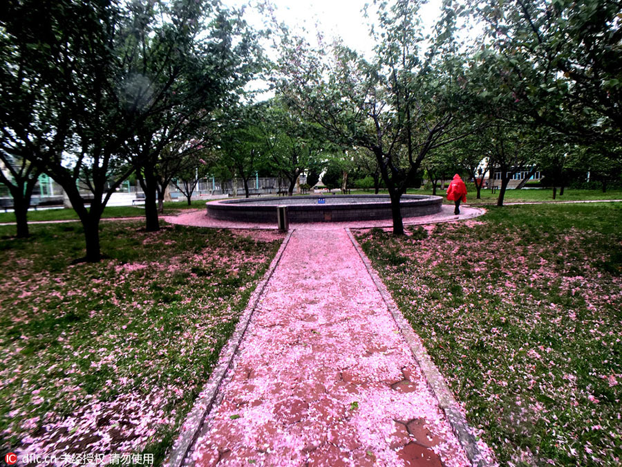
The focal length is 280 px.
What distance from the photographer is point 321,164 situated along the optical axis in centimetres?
3509

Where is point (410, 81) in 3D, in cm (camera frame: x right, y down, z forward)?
(272, -418, 771)

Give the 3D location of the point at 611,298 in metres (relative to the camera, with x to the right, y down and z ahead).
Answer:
(4.79, 1.04, 4.47)

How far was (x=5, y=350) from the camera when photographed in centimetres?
343

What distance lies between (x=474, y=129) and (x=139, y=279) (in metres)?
10.0

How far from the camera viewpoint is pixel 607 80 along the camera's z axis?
4.24 m

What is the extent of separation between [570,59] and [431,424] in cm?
645

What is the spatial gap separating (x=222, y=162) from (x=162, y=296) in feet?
63.8

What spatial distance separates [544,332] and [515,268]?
296 centimetres

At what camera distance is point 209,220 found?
1520 centimetres

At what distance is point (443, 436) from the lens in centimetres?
224

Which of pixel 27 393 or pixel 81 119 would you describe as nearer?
pixel 27 393

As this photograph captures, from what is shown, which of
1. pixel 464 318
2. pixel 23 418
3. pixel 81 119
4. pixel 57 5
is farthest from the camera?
pixel 81 119

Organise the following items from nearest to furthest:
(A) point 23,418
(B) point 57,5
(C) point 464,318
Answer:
(A) point 23,418 → (C) point 464,318 → (B) point 57,5

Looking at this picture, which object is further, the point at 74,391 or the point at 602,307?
the point at 602,307

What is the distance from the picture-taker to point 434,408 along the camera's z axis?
8.25 feet

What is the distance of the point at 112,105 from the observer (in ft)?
23.2

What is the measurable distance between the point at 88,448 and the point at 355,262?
5648mm

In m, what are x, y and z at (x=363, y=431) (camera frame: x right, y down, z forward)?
(0.43, 1.62, 2.29)

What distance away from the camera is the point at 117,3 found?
5.77m

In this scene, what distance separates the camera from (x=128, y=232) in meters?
11.7

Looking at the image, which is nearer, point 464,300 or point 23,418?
point 23,418

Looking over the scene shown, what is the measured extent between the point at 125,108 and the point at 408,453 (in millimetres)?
8730
